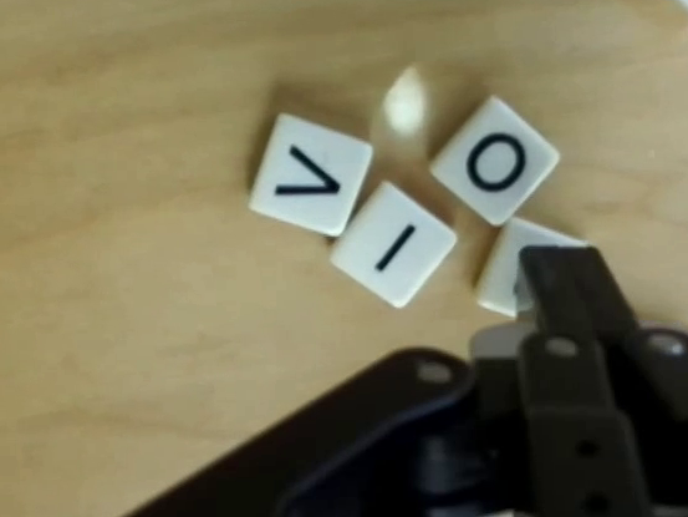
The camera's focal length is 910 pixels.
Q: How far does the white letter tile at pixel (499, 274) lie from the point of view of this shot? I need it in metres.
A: 0.177 metres
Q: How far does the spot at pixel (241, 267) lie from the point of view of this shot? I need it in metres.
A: 0.176 metres
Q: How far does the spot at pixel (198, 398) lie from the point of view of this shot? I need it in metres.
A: 0.184 metres
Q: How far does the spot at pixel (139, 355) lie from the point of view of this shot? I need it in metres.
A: 0.180 metres
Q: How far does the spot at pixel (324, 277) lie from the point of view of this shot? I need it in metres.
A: 0.178 metres
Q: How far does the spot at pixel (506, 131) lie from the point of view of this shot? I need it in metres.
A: 0.167 metres
